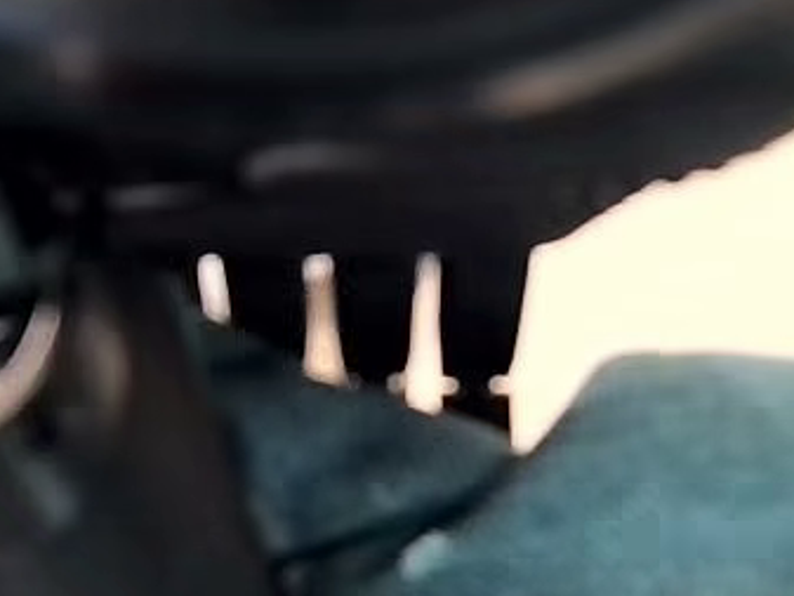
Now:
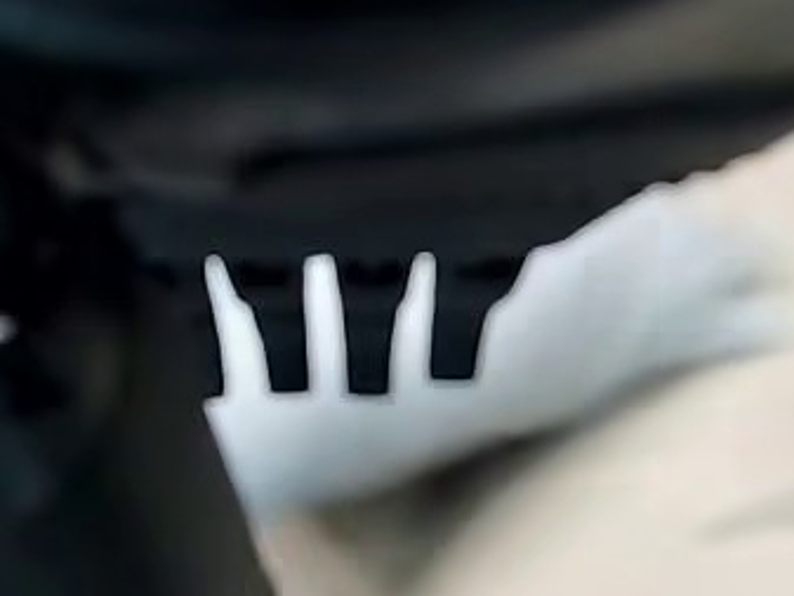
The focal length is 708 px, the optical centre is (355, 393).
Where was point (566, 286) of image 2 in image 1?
hidden
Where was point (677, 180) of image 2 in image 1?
on the gripper
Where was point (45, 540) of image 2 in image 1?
on the gripper
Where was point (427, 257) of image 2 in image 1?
on the gripper
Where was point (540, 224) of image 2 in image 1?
on the gripper
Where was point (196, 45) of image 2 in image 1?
on the gripper
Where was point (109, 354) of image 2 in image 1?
on the gripper
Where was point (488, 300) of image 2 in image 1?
on the gripper
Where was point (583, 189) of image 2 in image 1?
on the gripper
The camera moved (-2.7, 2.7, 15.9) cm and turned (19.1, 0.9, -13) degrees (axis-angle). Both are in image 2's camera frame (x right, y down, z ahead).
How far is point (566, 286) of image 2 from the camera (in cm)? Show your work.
In image 1: hidden, so can't triangulate
Estimated depth: about 38.4 cm
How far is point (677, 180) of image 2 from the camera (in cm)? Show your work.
In image 1: it moves with the camera, so can't triangulate
Estimated depth: about 6.1 cm
